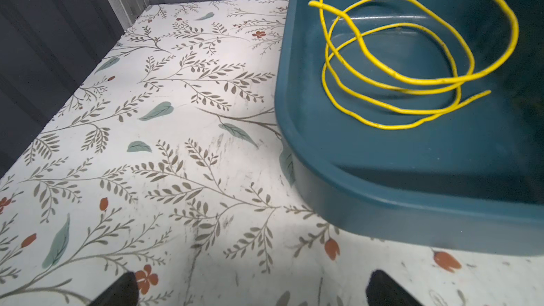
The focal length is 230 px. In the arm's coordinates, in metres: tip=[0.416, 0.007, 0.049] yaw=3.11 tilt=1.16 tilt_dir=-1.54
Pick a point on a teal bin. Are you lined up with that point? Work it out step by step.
Teal bin: at (473, 181)
Spot straight below the gripper: (259, 302)
Gap right in the picture ≈ 0.131 m
Gap up in the picture ≈ 0.055 m
Picture right, in the arm's axes = (cos(yaw), sin(yaw)) = (cos(3.11), sin(3.11)) = (-1.000, 0.032)
Picture up, in the arm's axes = (-sin(yaw), cos(yaw)) = (-0.032, -1.000)
Move = gap right · picture right + gap up · picture up = 0.131 · (-1.000, 0.032) + 0.055 · (-0.032, -1.000) = (-0.133, -0.051) m
New position = tip + move = (0.416, 0.007) + (-0.133, -0.051) = (0.283, -0.044) m
Distance to move = √((-0.133)² + (-0.051)²) = 0.142 m
Lined up (within 0.02 m)? 0.142 ≥ 0.02, so no
